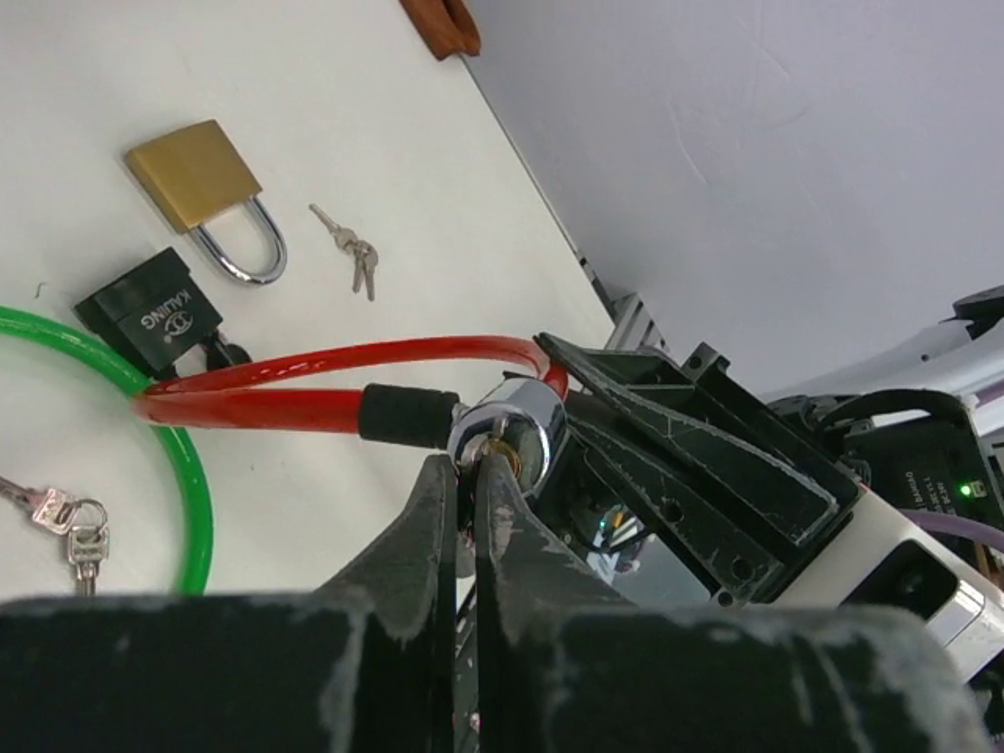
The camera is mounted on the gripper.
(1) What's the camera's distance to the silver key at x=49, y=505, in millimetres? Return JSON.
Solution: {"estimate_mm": 295}
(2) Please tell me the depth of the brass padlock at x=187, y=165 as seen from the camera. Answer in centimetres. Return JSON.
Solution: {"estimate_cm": 38.7}
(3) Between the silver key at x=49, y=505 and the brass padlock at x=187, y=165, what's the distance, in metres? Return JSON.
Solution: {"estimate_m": 0.202}
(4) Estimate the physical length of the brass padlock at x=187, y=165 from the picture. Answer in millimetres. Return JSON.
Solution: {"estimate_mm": 99}
